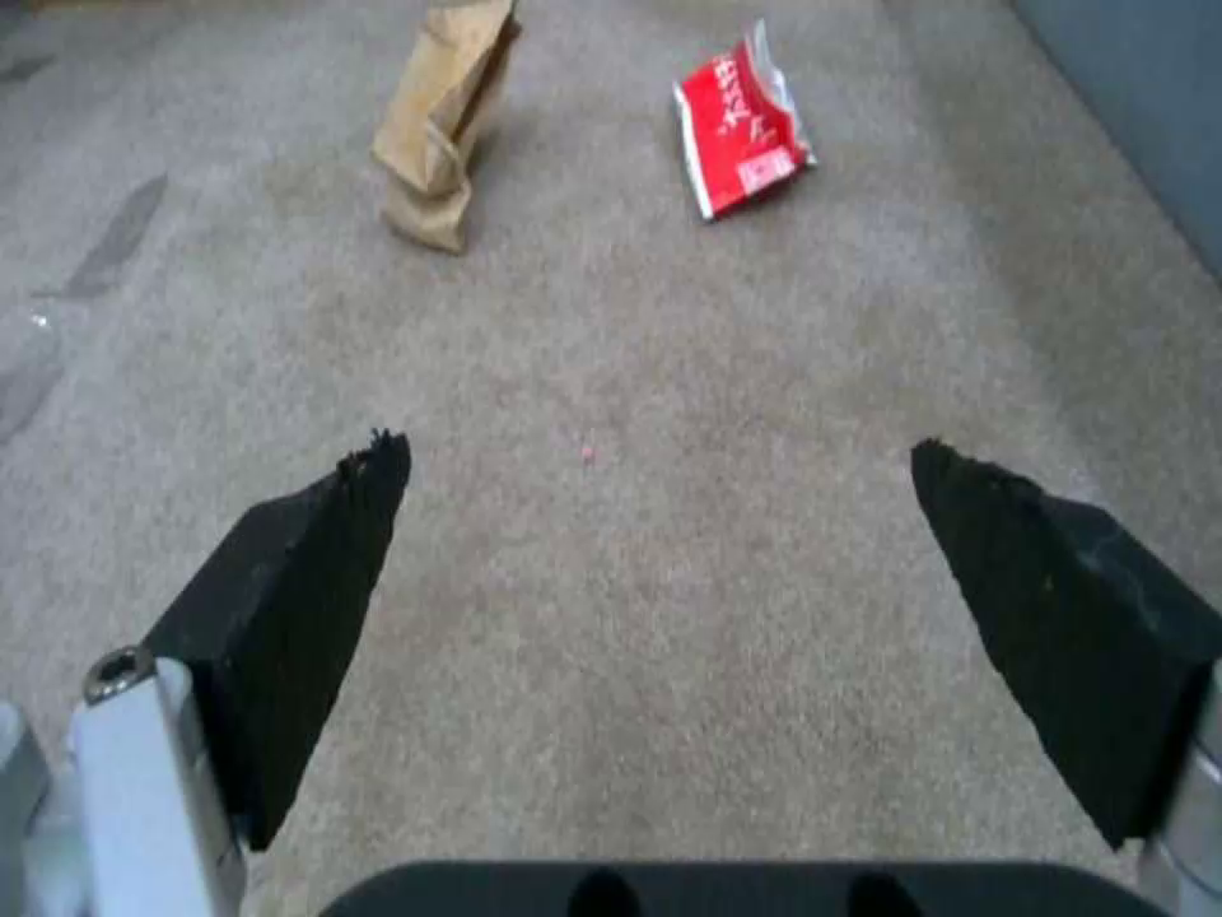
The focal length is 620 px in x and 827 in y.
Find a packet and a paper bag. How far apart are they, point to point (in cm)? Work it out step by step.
Packet: pixel (742, 122), depth ≈ 49.9 cm
Paper bag: pixel (443, 122), depth ≈ 44.7 cm
Difference across the image ≈ 22.9 cm
Depth difference = 49.9 − 44.7 = 5.2 cm
Total distance = √(difference across the image² + depth difference²) = √(22.9² + 5.2²) = 23.5 cm
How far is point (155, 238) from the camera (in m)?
0.509
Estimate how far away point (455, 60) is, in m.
0.474
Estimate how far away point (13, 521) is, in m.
0.355
